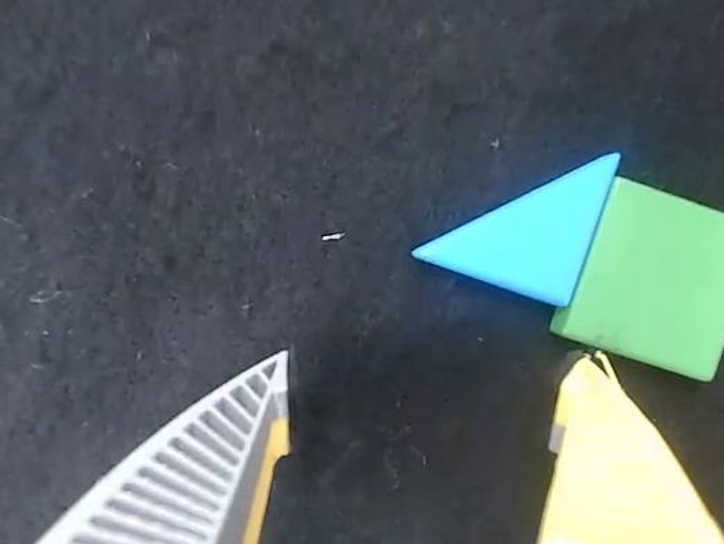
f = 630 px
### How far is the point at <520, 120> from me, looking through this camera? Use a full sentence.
The point at <520, 120> lies at roughly 14 centimetres from the camera.

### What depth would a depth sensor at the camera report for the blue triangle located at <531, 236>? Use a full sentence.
The distance from the camera to the blue triangle located at <531, 236> is 13 centimetres.

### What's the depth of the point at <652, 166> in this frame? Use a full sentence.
The camera sees the point at <652, 166> at a depth of 14 centimetres.

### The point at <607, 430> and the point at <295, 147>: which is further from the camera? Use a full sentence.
Comparing how far the point at <607, 430> and the point at <295, 147> are from the camera, the farther is the point at <295, 147>.

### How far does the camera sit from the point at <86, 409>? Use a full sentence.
The distance between the lens and the point at <86, 409> is 13 centimetres.

